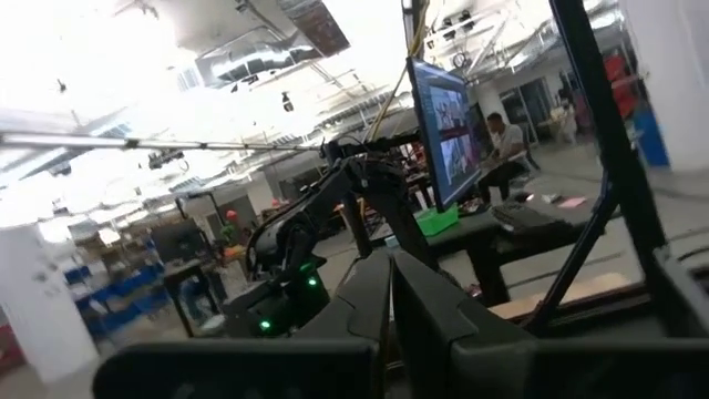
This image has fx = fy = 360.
Report the depth value at the surface at (597, 88). 599 millimetres
distance camera the surface at (608, 290) 677 millimetres
camera-to-surface at (115, 333) minus camera-to-surface at (205, 314)? 731 millimetres
What's the additional depth of the surface at (283, 114) compared with the surface at (234, 330)? 4680 millimetres
Estimate the distance from the camera to the surface at (352, 213). 1148 millimetres
What's the as-the-crow-flies distance from the surface at (205, 314) to the surface at (283, 114)? 2788 millimetres
